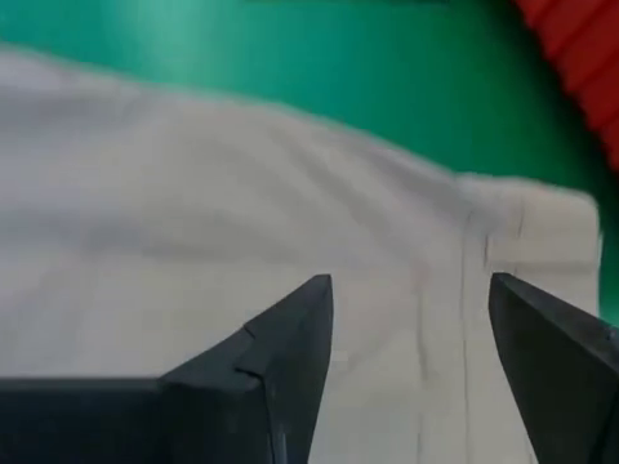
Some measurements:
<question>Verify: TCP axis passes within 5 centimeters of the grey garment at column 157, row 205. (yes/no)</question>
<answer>No</answer>
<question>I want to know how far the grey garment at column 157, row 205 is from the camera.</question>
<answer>I'd estimate 19.2 centimeters.</answer>
